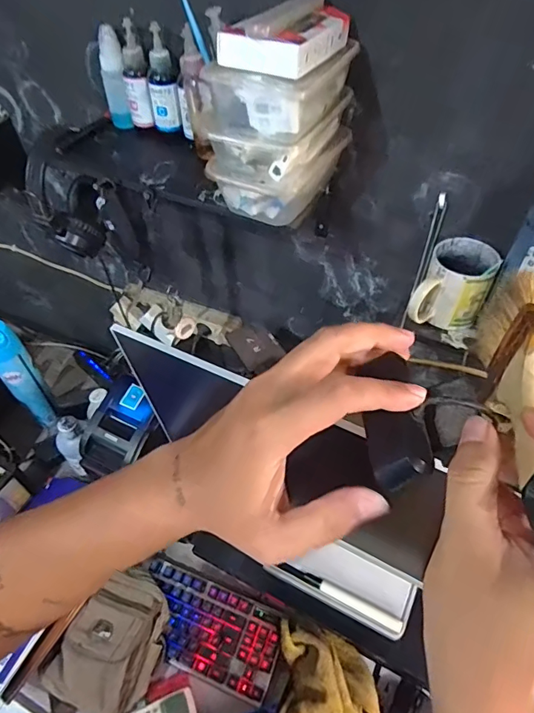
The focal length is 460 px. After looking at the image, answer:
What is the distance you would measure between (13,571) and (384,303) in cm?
61.4

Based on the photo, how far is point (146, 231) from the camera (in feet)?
2.154

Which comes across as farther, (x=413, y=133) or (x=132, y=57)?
(x=132, y=57)

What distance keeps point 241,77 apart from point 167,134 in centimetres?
27.5

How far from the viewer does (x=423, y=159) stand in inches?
22.38

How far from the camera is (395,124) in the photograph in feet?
1.813

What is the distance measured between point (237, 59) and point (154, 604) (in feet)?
2.451

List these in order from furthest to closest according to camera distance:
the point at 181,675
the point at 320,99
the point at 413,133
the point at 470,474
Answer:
the point at 181,675
the point at 413,133
the point at 320,99
the point at 470,474

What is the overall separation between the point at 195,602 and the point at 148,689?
13.3 cm

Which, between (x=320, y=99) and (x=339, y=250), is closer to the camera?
(x=320, y=99)

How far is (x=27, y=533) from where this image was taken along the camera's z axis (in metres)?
0.315

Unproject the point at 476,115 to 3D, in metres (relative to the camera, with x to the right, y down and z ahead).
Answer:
(0.232, -0.266, 0.511)

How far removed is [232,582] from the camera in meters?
0.813

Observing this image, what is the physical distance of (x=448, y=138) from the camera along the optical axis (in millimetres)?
540

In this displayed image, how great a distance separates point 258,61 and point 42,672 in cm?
86.0

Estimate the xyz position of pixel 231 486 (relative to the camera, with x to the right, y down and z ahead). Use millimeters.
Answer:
(-20, 72, 256)

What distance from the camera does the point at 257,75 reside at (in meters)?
0.428

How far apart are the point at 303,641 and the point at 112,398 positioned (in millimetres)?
477

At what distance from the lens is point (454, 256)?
0.624m

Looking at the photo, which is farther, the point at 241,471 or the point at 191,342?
the point at 191,342

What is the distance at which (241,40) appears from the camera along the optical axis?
42.0 cm

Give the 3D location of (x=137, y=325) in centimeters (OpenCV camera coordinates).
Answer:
(-28.2, -6.8, 100.5)

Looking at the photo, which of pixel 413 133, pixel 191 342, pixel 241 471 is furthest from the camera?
pixel 191 342
